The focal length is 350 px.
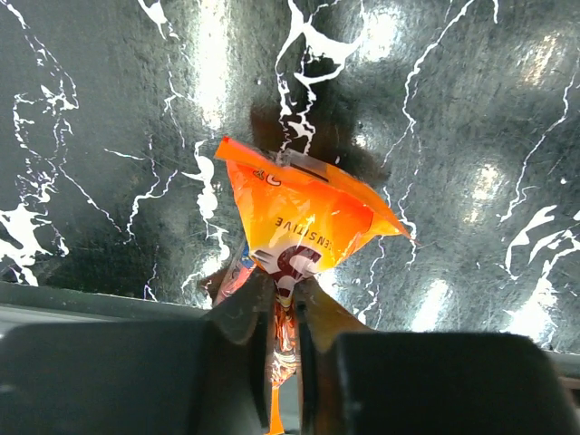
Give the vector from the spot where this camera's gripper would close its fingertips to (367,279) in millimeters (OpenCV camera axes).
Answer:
(38, 9, 19)

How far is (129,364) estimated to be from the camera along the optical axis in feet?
0.101

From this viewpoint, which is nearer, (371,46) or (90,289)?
(371,46)

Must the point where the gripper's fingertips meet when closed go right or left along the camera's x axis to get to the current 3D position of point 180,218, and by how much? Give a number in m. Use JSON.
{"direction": "left", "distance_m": 0.047}

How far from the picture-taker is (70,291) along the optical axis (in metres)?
0.201

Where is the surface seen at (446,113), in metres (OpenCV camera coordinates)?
(0.056, -0.038, 0.126)

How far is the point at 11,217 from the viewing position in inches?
6.25

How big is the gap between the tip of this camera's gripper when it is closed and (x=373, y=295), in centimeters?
5.2

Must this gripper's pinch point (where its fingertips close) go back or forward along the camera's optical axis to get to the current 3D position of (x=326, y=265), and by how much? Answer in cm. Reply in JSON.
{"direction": "back", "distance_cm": 3.0}

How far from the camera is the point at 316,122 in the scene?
0.130m

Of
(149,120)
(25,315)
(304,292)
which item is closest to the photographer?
(304,292)

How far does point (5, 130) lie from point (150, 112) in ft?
0.197

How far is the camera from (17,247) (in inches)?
6.61

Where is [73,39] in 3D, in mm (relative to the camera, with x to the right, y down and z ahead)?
(-74, -62, 119)

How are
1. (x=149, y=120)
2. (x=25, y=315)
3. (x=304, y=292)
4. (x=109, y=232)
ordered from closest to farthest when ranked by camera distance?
1. (x=304, y=292)
2. (x=149, y=120)
3. (x=109, y=232)
4. (x=25, y=315)

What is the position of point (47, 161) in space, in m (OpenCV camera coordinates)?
(-0.100, -0.024, 0.143)

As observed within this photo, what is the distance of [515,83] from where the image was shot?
0.120 m

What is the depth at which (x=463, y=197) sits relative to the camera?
0.143m

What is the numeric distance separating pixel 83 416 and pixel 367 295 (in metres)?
0.155

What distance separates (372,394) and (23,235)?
18.4 cm

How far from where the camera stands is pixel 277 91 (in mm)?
125

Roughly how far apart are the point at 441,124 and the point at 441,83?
0.57 inches

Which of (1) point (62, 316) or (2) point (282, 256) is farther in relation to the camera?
(1) point (62, 316)

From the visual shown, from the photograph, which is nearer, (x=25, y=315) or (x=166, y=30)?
(x=166, y=30)

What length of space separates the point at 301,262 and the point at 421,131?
66mm

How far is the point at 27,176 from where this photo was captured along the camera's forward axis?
14.7cm

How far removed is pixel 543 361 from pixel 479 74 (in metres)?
0.114
